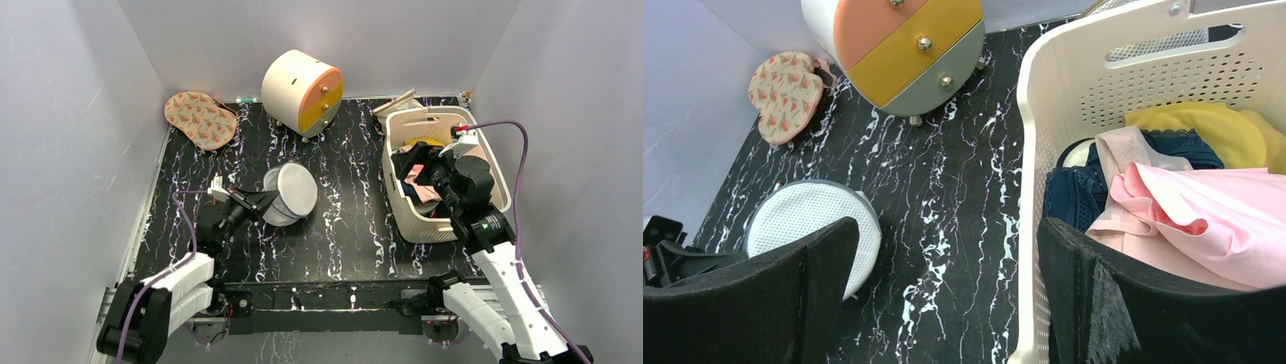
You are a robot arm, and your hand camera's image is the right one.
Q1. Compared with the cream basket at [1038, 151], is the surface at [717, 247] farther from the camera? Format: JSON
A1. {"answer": true}

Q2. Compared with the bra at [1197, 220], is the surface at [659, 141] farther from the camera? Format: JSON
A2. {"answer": true}

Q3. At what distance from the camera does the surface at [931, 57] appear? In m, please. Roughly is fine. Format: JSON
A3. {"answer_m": 0.50}

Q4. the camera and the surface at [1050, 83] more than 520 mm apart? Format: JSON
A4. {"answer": false}

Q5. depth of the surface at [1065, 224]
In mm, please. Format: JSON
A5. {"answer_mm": 127}

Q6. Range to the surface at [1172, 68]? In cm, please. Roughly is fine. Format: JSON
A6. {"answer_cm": 33}

